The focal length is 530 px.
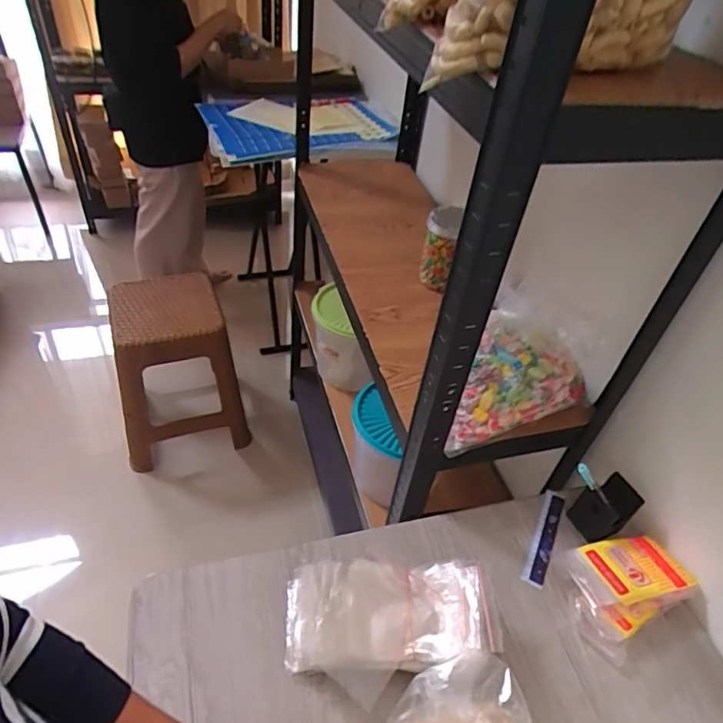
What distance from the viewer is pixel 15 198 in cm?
210.8

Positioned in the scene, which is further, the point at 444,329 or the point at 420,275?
the point at 420,275

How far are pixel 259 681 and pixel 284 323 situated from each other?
1.91 meters

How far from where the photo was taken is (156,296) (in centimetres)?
142.7

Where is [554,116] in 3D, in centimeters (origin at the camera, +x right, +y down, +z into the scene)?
(15.4, -19.4, 42.1)

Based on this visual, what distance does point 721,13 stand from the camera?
574 mm

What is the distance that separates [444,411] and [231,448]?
3.513 feet

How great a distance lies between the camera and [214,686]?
57.4cm

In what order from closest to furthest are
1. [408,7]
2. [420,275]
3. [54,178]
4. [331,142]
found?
[408,7]
[420,275]
[331,142]
[54,178]

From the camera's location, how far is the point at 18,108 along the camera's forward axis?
174.7 centimetres

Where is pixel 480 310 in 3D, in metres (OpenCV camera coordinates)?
(0.123, -0.053, 0.549)

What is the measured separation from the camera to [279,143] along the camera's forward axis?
1.26 m

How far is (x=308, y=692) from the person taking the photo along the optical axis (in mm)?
576

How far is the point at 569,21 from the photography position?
14.64 inches

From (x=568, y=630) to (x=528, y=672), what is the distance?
0.259 feet

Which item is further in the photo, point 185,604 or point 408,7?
point 185,604

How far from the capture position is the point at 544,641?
2.117ft

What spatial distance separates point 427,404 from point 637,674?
0.40 meters

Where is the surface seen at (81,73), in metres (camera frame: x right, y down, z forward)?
(-0.899, -0.924, 1.702)

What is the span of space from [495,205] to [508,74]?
10.3cm

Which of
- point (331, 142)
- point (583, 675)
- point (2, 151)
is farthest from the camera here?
point (2, 151)

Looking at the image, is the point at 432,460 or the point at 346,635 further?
the point at 432,460

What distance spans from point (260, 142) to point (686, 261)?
37.98 inches
